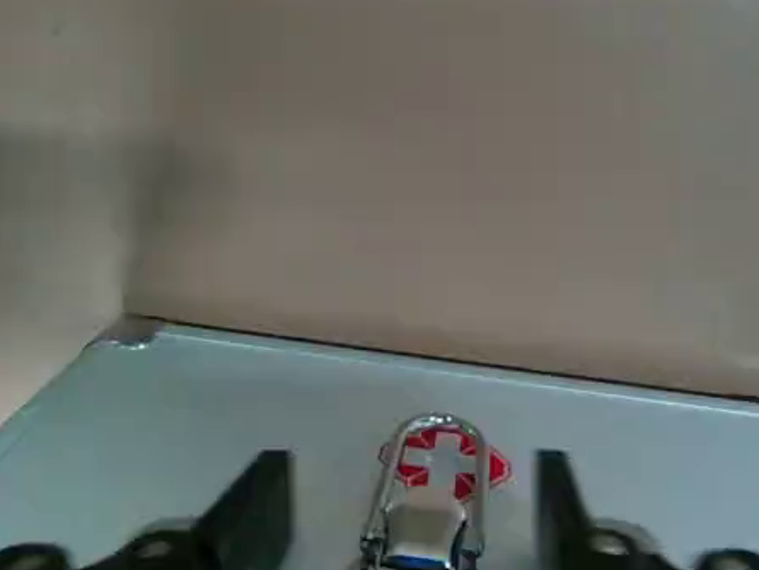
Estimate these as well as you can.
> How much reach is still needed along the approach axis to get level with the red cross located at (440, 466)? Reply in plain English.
To be level with the red cross located at (440, 466), the gripper must still advance 1.2 cm.
